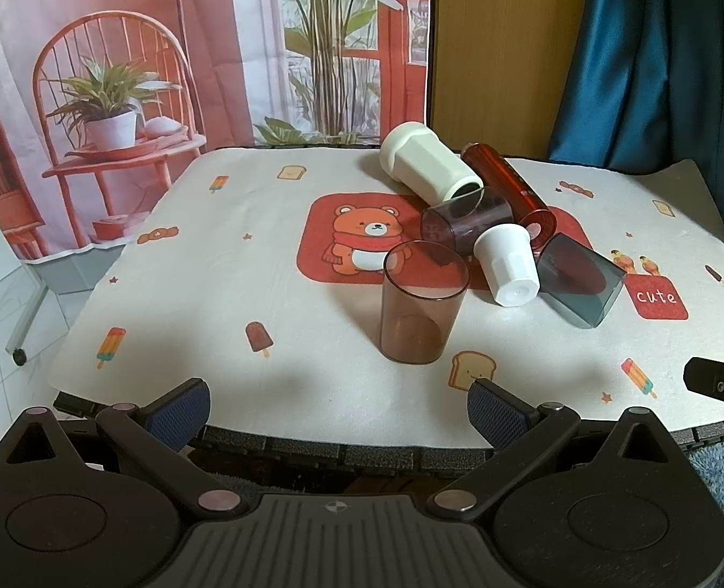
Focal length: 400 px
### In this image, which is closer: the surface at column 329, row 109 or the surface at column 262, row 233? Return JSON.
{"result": "surface at column 262, row 233"}

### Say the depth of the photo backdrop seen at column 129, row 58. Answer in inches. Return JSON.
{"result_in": 24.7}

